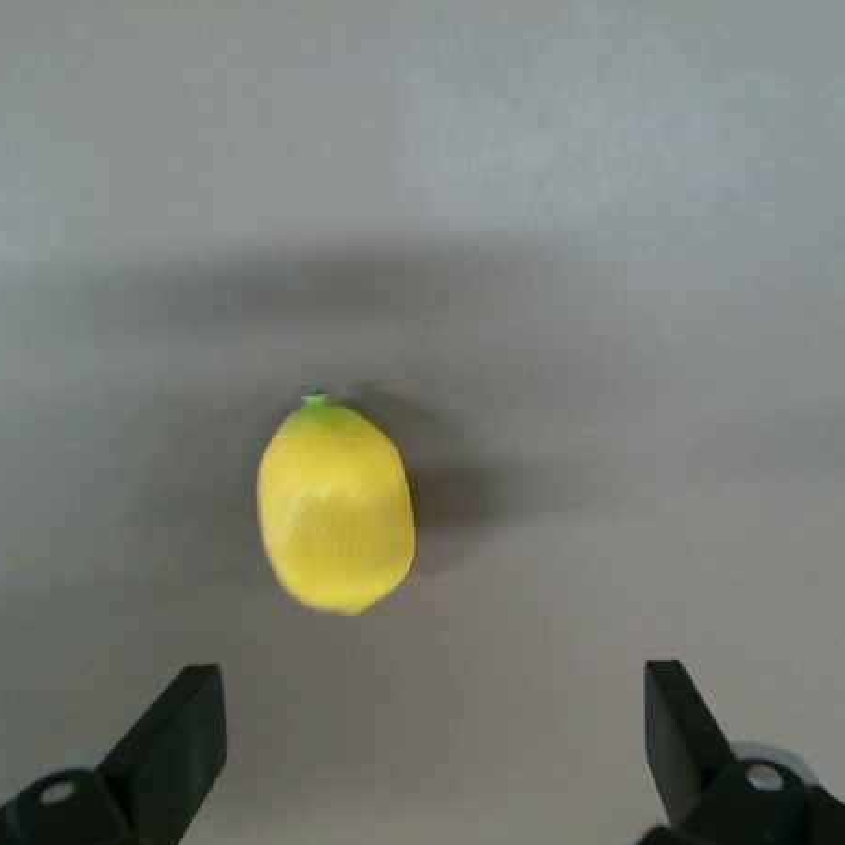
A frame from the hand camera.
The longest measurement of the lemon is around 8 cm.
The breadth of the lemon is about 6 cm.
